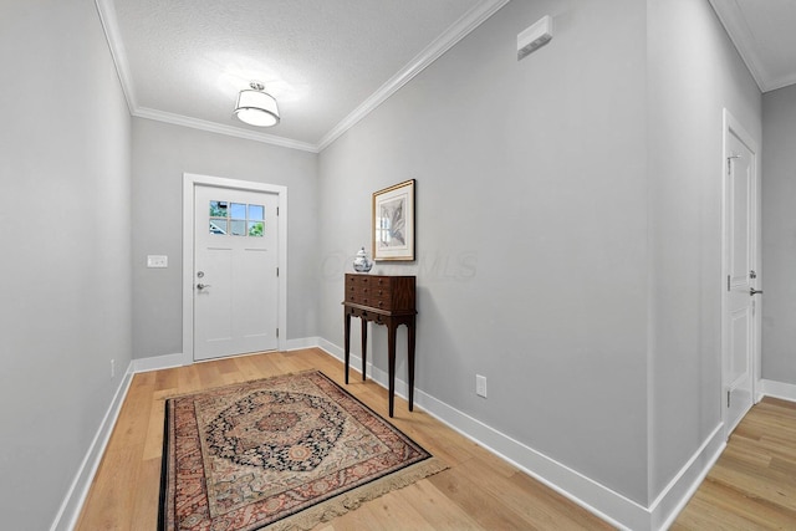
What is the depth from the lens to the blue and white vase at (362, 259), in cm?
304.9
